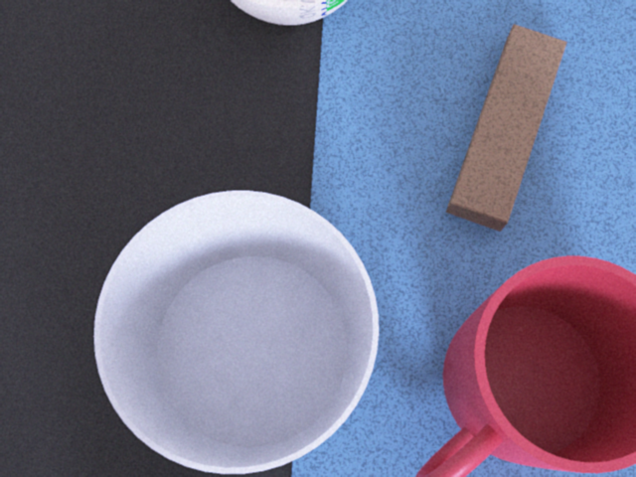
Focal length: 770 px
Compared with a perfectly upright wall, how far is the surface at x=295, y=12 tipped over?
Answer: 7 degrees
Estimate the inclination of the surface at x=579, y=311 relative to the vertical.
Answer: 2 degrees
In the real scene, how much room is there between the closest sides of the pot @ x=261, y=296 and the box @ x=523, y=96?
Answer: 76 mm
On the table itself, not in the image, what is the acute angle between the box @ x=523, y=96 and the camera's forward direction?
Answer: 21 degrees
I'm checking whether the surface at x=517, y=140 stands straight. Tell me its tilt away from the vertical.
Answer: 90 degrees
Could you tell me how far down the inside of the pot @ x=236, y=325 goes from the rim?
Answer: 80 mm
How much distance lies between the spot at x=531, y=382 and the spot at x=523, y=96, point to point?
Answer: 159 mm
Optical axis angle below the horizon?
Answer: 75 degrees
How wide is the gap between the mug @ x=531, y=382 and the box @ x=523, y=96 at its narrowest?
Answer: 39 mm
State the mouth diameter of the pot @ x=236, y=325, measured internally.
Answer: 118 mm
